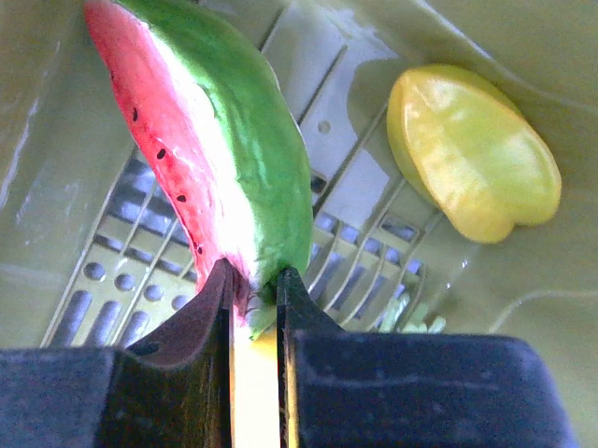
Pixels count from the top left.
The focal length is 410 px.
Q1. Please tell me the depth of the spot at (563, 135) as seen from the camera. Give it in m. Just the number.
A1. 0.174

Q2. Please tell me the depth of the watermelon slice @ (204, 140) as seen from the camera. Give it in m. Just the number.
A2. 0.119

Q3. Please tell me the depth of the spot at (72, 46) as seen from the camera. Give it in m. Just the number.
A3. 0.160

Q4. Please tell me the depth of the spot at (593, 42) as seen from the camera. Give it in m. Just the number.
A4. 0.120

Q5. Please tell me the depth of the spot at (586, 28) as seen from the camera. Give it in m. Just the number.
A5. 0.117

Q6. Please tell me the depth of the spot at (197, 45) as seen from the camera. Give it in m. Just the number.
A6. 0.118

